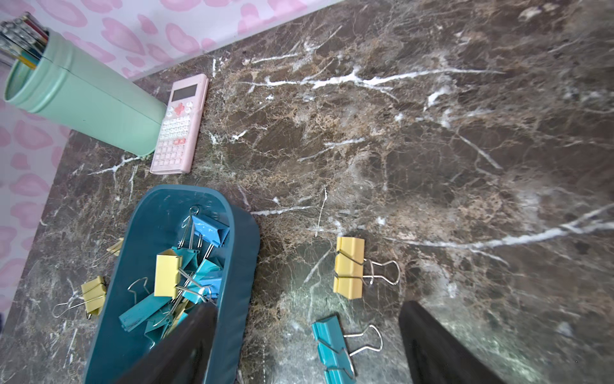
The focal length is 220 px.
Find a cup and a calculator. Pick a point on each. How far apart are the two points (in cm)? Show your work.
Cup: at (87, 96), depth ≈ 29.3 cm
Calculator: at (179, 127), depth ≈ 35.2 cm
Offset across the image ≈ 9.6 cm
Depth offset = 35.2 - 29.3 = 5.9 cm
Total distance = sqrt(offset across the image^2 + depth offset^2) = sqrt(9.6^2 + 5.9^2) = 11.3 cm
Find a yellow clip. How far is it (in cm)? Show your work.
Position in the image: (349, 266)
Opposite edges: (334, 267), (363, 269)
Size in the image = sqrt((363 - 334)^2 + (269 - 267)^2) = 29 px
True size ≈ 2.7 cm
Depth = focal length * true size / size in the image = 220 * 2.7 / 29 = 20.5 cm
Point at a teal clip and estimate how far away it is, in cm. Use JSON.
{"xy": [331, 346], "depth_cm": 18.7}
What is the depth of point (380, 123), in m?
0.240
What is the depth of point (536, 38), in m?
0.200
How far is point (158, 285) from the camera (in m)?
0.263
